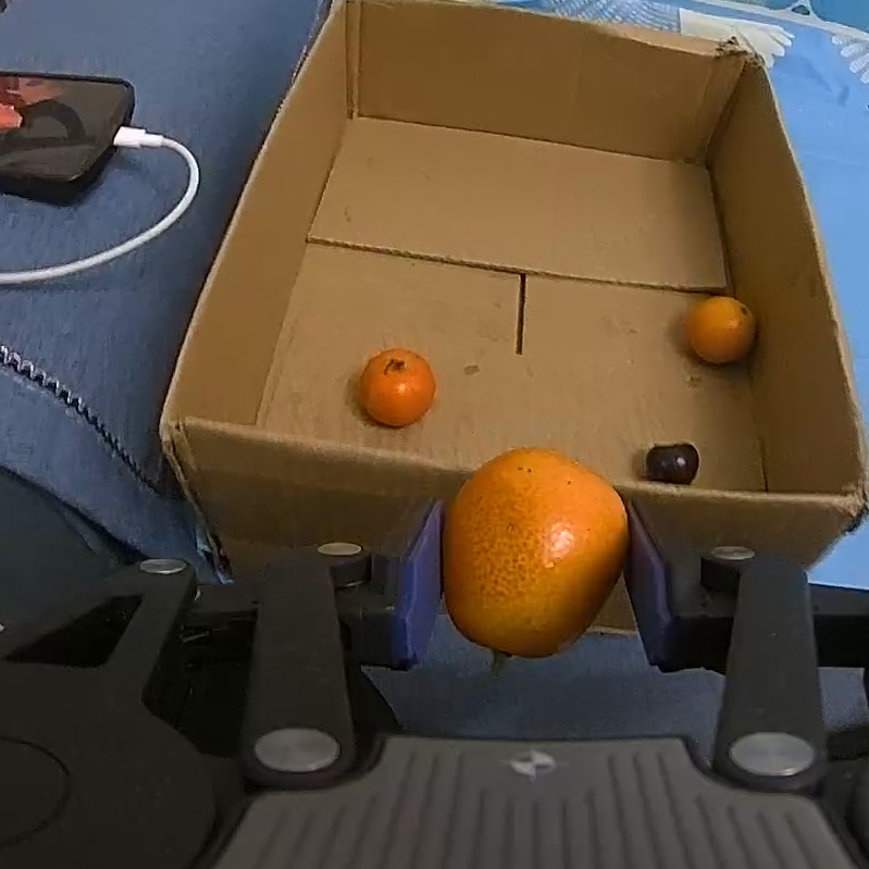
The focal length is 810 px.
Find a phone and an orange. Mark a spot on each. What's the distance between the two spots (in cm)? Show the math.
Phone: pixel (25, 134), depth ~ 31.1 cm
Orange: pixel (394, 389), depth ~ 39.5 cm
Offset across the image ~ 20.4 cm
Depth offset = 39.5 - 31.1 = 8.4 cm
Straight-line distance = sqrt(offset across the image**2 + depth offset**2) = sqrt(20.4**2 + 8.4**2) = 22.1 cm
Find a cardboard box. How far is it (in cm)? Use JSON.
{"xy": [514, 198], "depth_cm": 54.1}
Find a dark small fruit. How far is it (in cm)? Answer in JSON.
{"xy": [683, 458], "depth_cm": 39.7}
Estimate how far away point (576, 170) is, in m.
0.568
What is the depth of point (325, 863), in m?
0.047
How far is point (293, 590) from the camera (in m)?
0.089
